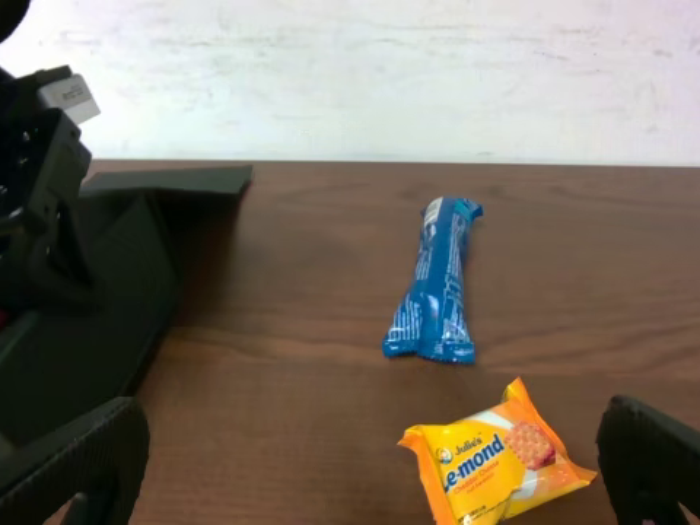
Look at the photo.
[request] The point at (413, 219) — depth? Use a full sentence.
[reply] The distance from the camera to the point at (413, 219) is 0.477 meters.
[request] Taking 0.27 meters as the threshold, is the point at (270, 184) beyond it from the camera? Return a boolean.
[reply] true
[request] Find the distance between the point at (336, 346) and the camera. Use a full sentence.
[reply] Measured from the camera, the point at (336, 346) is 0.330 meters away.
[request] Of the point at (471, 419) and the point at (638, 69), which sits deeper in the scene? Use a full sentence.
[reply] Ranking the point at (471, 419) and the point at (638, 69) by depth, the farther comes out as the point at (638, 69).
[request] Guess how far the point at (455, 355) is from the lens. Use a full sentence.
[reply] The camera sees the point at (455, 355) at a depth of 0.302 meters.
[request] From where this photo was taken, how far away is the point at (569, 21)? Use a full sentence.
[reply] The image puts the point at (569, 21) at a depth of 0.502 meters.
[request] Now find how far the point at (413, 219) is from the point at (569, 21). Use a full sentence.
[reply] The straight-line distance between the point at (569, 21) and the point at (413, 219) is 0.282 meters.
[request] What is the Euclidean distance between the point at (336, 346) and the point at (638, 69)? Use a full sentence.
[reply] A string stretched from the point at (336, 346) to the point at (638, 69) would measure 0.476 meters.
